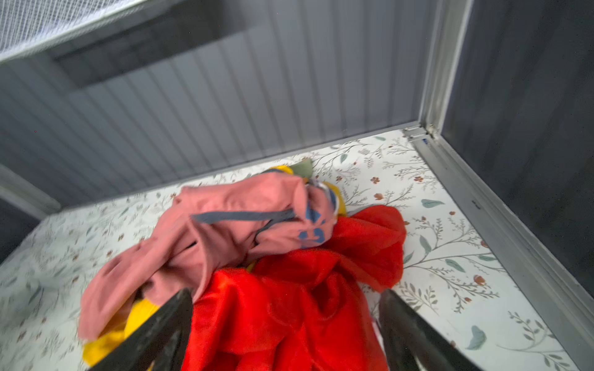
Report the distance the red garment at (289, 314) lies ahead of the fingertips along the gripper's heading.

44 millimeters.

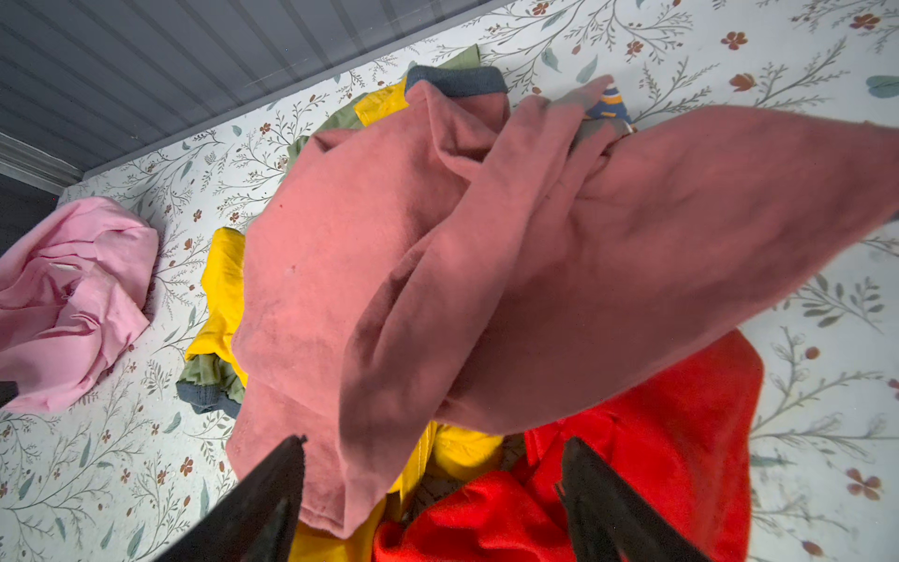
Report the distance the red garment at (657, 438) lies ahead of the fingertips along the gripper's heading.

33 millimeters.

